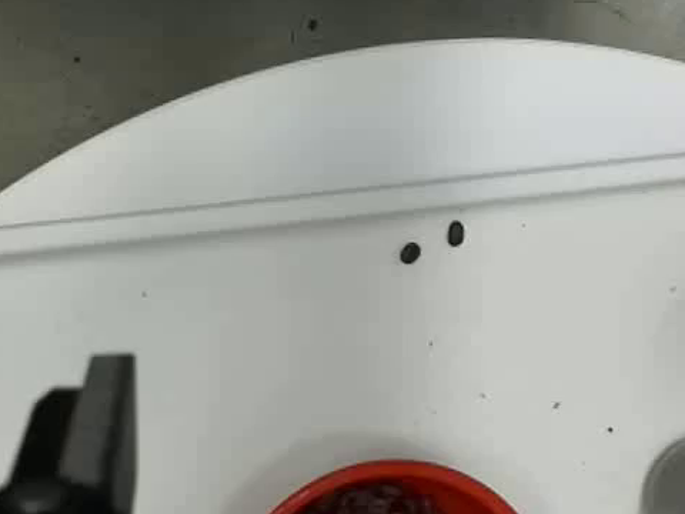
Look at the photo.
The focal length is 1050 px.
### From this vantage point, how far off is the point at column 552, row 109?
55.4 cm

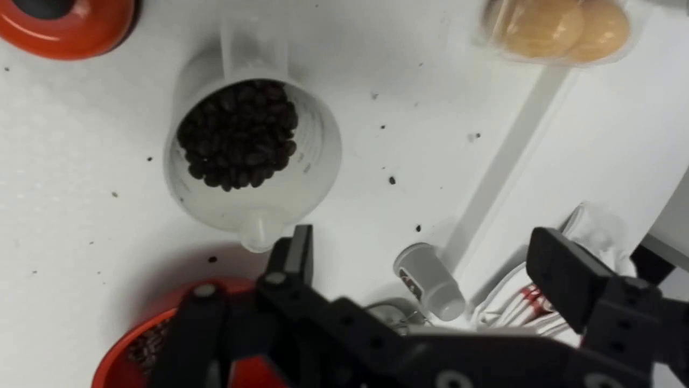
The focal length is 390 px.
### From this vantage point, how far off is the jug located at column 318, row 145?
21.3 cm

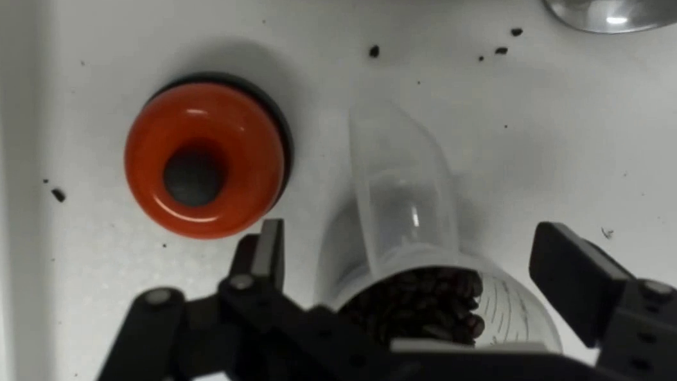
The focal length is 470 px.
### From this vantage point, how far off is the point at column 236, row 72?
20.3 cm

